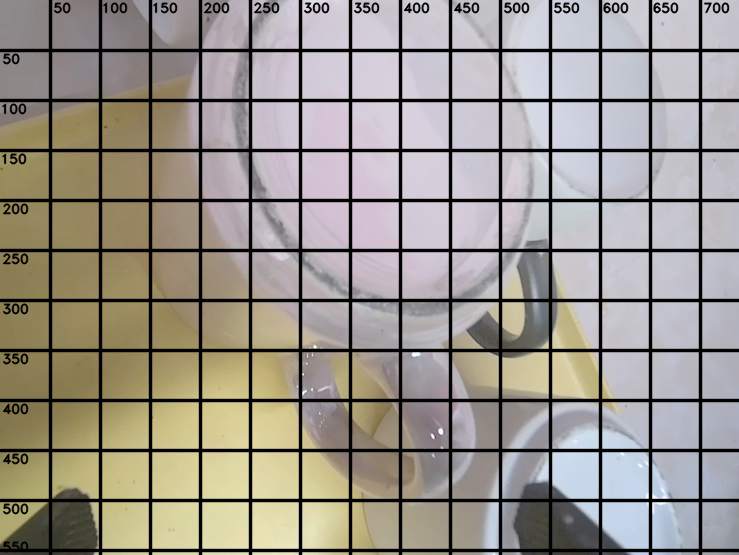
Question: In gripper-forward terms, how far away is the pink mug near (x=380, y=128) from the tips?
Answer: 3.6 cm

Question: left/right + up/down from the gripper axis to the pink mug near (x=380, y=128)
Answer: 1.7 cm right; 6.5 cm up

